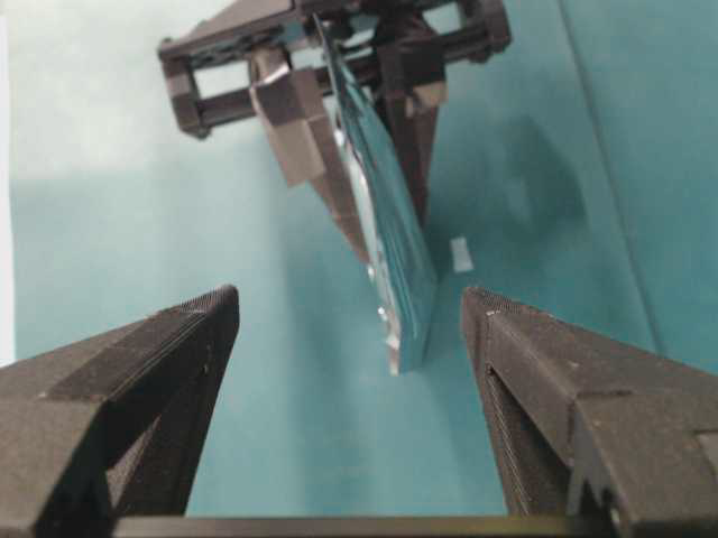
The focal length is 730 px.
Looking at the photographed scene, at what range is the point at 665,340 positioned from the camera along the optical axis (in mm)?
360

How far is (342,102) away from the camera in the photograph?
244 millimetres

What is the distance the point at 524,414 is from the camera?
4.93 inches

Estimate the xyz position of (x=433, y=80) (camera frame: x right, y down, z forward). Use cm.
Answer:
(3.3, -8.3, 30.3)

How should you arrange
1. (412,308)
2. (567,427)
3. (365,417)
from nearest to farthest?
(567,427) → (412,308) → (365,417)

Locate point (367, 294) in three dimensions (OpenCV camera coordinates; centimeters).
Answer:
(0.7, 0.8, 38.4)

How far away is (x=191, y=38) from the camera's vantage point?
0.295 metres

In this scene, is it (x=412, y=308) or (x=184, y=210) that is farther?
(x=184, y=210)

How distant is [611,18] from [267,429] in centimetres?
29.5

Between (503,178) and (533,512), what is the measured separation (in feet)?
0.972

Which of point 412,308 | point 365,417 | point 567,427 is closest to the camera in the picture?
point 567,427

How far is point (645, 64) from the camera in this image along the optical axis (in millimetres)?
399

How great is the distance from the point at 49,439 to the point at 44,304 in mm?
351

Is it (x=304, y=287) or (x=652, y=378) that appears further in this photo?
(x=304, y=287)

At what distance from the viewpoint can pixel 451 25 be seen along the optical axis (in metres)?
0.419

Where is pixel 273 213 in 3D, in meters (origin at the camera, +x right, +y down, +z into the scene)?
(-0.045, -0.037, 0.402)

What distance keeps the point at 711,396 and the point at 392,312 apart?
0.642ft

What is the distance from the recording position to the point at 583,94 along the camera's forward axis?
398 mm

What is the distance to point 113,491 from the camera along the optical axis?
0.115m

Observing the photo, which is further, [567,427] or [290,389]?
[290,389]

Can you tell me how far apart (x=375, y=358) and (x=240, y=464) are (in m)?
0.087

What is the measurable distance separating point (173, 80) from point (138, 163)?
131mm

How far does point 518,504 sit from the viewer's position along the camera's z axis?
11.7cm
